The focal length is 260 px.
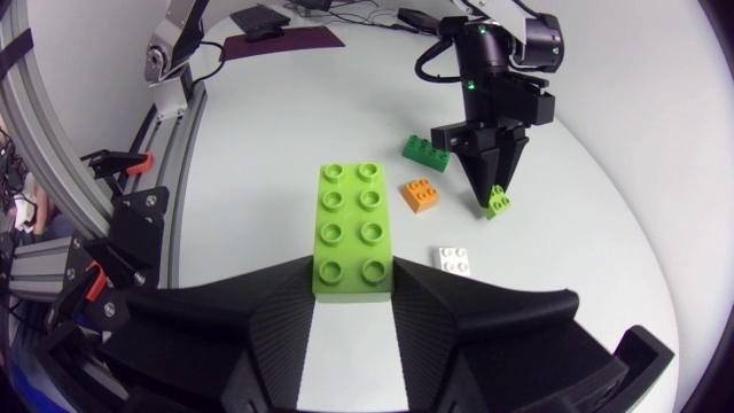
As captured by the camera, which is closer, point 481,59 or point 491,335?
point 491,335

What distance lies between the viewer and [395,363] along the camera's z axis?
7.58 inches

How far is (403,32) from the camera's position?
0.84 m

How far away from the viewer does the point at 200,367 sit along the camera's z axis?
29 millimetres

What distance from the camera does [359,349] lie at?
7.83 inches

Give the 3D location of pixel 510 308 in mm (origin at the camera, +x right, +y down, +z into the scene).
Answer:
(29, 21, 39)

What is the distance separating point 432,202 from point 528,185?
20.0 centimetres

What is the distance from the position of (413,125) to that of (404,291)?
1.233ft

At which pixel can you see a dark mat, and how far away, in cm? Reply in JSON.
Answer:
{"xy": [281, 41], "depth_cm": 65.0}

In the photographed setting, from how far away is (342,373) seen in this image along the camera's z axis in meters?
0.18

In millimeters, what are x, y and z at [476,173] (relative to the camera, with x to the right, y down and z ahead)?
(127, -20, 257)

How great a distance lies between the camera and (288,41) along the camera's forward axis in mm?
651

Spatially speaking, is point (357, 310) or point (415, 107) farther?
point (415, 107)

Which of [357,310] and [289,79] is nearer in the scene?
[357,310]

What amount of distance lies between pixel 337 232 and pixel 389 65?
58.5 centimetres

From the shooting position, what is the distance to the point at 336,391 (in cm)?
17.2

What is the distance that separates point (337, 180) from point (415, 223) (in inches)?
7.60

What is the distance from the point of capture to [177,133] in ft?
0.97
